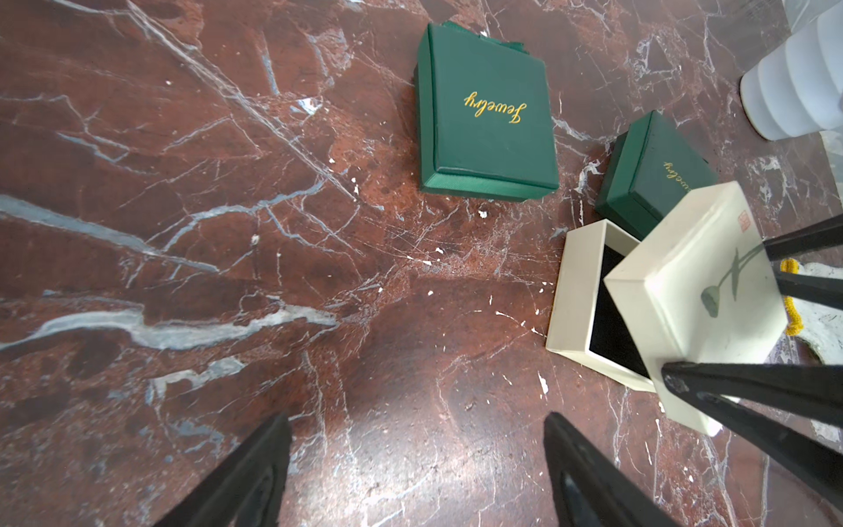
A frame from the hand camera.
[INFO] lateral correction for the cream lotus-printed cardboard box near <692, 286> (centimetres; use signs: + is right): 13.0
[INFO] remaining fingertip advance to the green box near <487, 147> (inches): 4.5
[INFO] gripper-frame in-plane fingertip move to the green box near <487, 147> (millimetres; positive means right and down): (39, -67)
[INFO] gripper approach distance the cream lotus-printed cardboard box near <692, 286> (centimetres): 5.8
